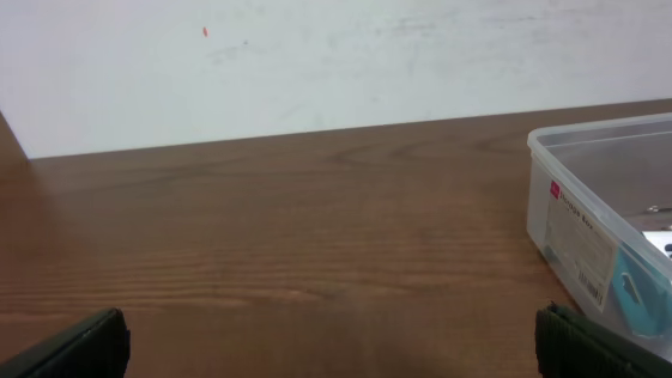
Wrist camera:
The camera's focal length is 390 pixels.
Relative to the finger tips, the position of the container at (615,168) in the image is higher.
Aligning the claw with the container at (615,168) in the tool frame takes 24 centimeters to the right and 6 centimeters down.
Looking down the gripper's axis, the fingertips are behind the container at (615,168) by 24 centimeters.
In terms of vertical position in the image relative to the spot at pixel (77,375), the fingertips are further up.
